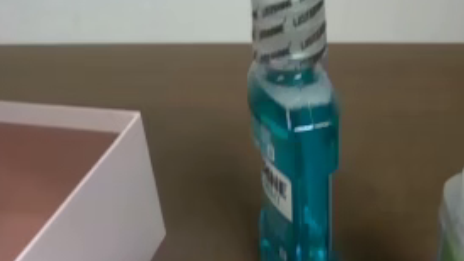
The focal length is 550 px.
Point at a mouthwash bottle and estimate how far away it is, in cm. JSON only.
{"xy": [292, 94], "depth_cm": 23.0}
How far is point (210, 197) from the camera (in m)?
0.394
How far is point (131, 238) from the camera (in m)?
0.316
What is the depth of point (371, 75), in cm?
54.8
